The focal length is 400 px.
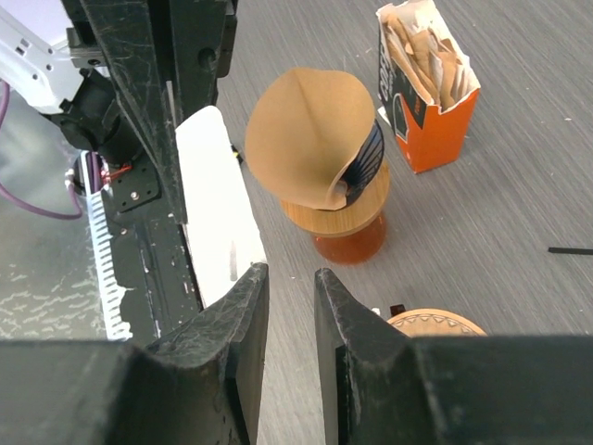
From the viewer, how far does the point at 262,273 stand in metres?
0.135

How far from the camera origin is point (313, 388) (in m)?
0.429

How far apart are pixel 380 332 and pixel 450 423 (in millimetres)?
55

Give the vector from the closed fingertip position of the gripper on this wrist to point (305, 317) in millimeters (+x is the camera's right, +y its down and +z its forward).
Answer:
(13, 89, 310)

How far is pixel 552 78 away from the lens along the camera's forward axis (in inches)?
19.47

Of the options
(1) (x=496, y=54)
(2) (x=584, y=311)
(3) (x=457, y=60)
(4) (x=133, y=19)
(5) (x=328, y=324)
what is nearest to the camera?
(5) (x=328, y=324)

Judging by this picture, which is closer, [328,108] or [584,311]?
[328,108]

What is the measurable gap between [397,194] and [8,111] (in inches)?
27.48

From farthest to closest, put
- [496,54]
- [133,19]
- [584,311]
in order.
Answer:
1. [496,54]
2. [584,311]
3. [133,19]

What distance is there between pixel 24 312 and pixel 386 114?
0.558 m

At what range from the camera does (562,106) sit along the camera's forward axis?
0.478m

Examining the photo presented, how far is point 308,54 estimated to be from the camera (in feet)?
1.974

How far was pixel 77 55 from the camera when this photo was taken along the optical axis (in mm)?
195

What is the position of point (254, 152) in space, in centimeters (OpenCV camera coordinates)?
(-3.0, -5.1, 29.2)

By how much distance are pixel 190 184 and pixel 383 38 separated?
1.121 ft

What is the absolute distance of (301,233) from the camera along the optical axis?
1.636 ft

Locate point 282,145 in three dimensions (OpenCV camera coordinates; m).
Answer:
(-0.011, -0.061, 0.317)

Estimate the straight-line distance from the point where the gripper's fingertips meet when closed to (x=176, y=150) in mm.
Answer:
81

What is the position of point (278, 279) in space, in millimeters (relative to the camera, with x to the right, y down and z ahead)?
(-22, 69, 483)

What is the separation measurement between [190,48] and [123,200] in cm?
46.3

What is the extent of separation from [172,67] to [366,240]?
31.0 centimetres

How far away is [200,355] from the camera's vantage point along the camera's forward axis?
0.069 metres

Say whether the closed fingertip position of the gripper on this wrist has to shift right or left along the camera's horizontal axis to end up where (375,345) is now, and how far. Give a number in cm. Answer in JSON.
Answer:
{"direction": "right", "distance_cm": 1.8}

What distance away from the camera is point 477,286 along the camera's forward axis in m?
0.428

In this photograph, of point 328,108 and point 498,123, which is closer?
point 328,108

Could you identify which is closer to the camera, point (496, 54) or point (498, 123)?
point (498, 123)

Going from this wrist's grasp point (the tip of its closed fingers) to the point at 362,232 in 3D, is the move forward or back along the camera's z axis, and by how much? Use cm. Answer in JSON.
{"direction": "forward", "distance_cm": 27.0}
